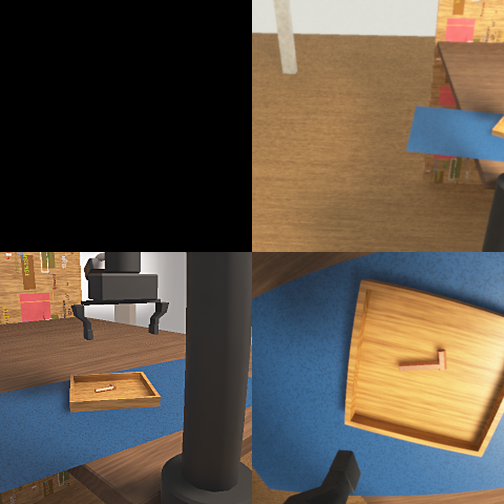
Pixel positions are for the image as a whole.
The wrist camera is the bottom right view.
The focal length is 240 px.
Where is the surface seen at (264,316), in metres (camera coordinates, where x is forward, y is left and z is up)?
(0.231, 0.119, 0.062)

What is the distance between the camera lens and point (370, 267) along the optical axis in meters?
0.18

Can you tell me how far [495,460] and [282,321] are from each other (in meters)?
0.27

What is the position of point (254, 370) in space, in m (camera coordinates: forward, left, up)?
(0.265, 0.147, 0.010)

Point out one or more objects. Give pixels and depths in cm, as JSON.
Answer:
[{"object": "tray", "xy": [432, 395], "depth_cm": 21.5}, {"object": "hex key", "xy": [426, 364], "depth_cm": 19.7}]

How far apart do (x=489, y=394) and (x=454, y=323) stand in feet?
0.24

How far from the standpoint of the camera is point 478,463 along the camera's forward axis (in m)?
0.24

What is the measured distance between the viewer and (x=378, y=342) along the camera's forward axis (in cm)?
20.7

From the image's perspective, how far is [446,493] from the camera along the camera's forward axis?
0.28 metres

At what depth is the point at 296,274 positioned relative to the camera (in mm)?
203

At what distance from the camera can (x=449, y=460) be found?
24.9cm

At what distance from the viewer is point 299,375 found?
249 mm

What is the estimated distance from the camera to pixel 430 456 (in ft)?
0.83
